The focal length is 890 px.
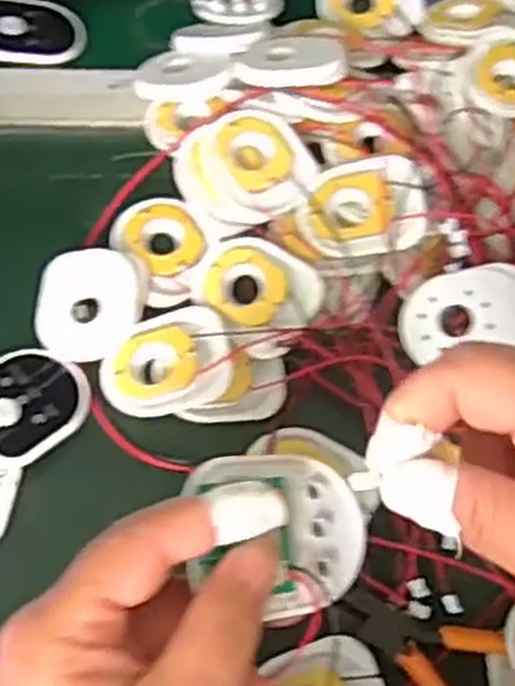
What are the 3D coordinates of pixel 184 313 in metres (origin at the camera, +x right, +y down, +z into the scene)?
(-0.034, -0.014, 0.413)

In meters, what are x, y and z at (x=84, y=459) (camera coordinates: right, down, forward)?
(-0.076, 0.051, 0.395)

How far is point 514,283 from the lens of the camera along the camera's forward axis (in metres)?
0.392

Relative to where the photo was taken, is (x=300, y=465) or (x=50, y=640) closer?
(x=50, y=640)

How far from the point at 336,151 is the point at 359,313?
0.282 ft

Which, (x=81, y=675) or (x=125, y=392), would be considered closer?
(x=81, y=675)

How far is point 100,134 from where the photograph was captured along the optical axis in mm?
464

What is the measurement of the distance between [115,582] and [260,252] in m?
0.215

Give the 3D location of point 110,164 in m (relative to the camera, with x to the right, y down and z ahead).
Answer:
(-0.077, -0.094, 0.462)

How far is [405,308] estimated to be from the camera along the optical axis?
40.4 cm

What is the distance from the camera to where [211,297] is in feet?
1.363

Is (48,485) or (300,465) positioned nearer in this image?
(300,465)

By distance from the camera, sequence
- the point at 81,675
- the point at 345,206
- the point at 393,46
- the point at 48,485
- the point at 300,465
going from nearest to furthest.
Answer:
the point at 81,675, the point at 300,465, the point at 48,485, the point at 345,206, the point at 393,46

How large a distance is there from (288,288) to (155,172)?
9.5cm

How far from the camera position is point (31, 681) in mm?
225

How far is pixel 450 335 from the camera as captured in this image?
0.398m

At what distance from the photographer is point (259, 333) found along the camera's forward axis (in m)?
0.407

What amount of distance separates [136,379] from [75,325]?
0.039m

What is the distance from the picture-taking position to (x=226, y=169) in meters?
0.434

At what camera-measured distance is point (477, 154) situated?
17.69 inches

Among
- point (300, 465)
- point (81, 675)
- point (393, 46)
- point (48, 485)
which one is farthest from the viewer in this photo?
point (393, 46)

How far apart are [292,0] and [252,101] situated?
0.338 feet

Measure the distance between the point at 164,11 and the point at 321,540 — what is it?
36.8 centimetres
